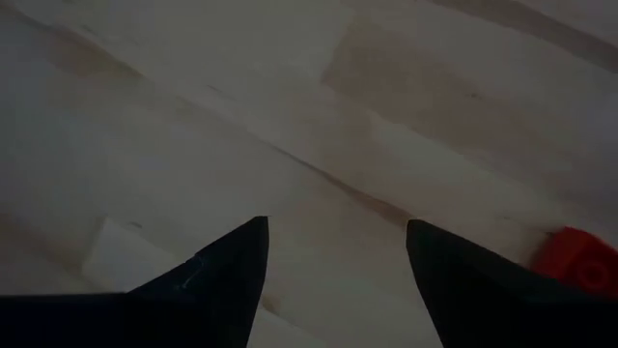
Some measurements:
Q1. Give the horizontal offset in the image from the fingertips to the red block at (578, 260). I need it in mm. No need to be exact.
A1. 127 to the right

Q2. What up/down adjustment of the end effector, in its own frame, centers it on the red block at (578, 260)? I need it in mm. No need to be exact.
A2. 41 down

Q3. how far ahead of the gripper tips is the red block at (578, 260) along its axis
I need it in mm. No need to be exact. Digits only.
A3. 39

